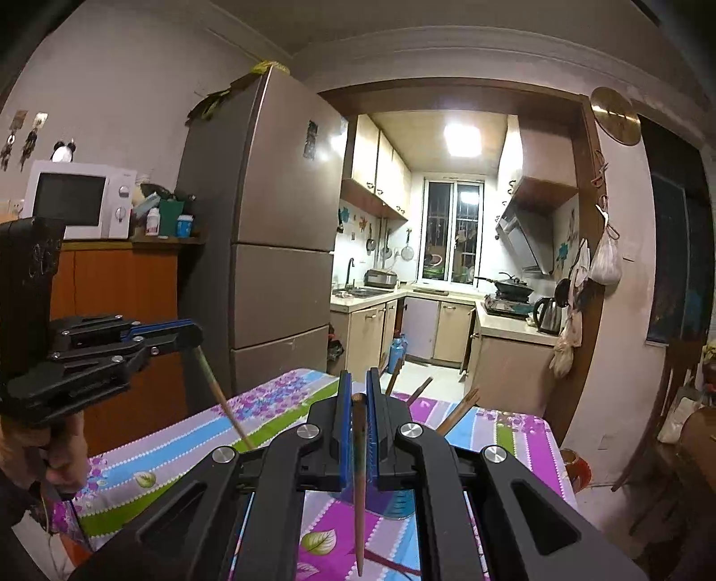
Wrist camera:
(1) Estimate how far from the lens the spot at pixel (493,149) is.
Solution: 213 centimetres
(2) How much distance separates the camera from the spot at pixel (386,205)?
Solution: 255 centimetres
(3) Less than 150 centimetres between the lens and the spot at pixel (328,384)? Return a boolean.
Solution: true
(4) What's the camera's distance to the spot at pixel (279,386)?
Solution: 72 centimetres
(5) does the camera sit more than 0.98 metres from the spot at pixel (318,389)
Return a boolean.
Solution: false
